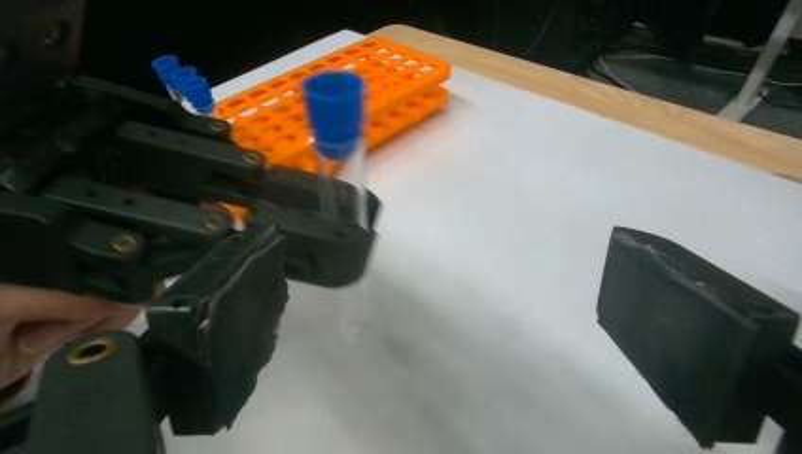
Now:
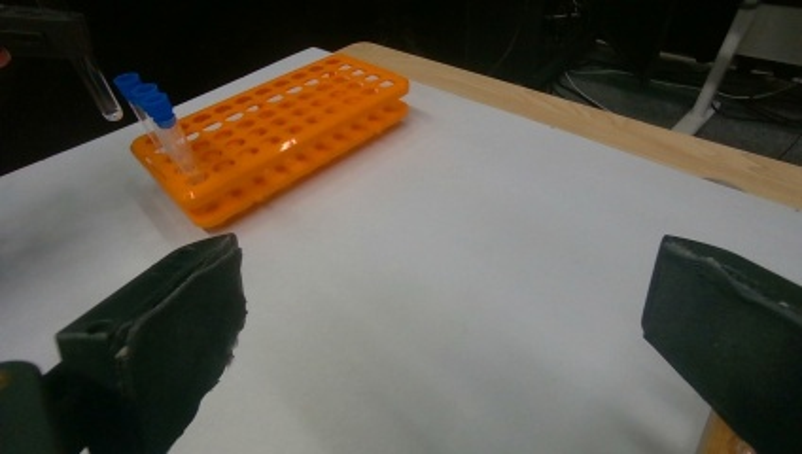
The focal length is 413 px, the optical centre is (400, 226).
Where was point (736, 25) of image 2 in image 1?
[791, 7]
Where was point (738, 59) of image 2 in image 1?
[791, 43]
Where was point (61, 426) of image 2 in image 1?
on the gripper
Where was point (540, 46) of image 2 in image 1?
[574, 29]
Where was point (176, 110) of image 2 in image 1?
[214, 95]
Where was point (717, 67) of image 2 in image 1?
[768, 52]
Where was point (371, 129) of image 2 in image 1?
[410, 116]
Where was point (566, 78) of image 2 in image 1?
[600, 63]
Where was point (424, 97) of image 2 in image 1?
[464, 83]
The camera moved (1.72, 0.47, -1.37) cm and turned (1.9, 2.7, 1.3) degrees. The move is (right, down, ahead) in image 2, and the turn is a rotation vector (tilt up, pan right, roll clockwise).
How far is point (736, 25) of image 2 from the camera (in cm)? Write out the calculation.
Match in image 1: (791, 7)
Lens distortion: small
Corrected for the turn = (791, 7) rotated by (-1.9, -2.7, -1.3) degrees = (745, 25)
Parallax in x = 745 − 736 = 9 px, too small to triangulate
Depth by eye ≈ 125.1 cm
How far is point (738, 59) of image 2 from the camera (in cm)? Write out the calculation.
Match in image 1: (791, 43)
Lens distortion: small
Corrected for the turn = (791, 43) rotated by (-1.9, -2.7, -1.3) degrees = (747, 58)
Parallax in x = 747 − 738 = 9 px, too small to triangulate
Depth by eye ≈ 166.0 cm
